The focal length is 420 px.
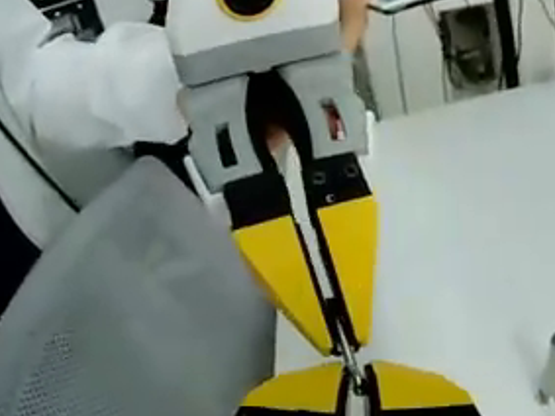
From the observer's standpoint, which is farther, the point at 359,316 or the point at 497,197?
the point at 497,197

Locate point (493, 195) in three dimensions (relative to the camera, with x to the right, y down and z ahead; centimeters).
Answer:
(21.6, -1.1, 37.8)

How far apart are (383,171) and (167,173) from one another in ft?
0.843

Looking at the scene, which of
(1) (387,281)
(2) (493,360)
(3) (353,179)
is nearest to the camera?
(3) (353,179)

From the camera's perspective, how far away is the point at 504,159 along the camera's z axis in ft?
1.369

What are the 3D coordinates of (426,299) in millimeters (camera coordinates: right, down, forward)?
(116, 74, 308)

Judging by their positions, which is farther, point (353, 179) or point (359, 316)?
point (353, 179)

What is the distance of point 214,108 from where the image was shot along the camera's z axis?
0.569 ft

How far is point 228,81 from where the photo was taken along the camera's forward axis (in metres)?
0.180

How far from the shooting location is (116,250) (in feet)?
0.942

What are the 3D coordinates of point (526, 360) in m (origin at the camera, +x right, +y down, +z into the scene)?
(0.162, 0.106, 0.229)

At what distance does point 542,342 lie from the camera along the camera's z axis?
0.234 meters

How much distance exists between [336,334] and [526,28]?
7.256 ft

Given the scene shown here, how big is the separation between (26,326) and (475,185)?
0.419 metres

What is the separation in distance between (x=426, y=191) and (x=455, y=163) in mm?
59

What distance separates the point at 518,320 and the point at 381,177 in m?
0.252

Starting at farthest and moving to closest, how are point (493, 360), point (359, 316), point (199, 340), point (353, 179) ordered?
point (199, 340) > point (493, 360) > point (353, 179) > point (359, 316)

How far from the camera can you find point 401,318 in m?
0.303

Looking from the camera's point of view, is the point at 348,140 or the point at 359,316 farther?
the point at 348,140

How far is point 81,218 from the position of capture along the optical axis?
27.9cm

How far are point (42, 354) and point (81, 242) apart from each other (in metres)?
0.086

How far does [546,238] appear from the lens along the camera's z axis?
30.5cm

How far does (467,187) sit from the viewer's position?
404mm
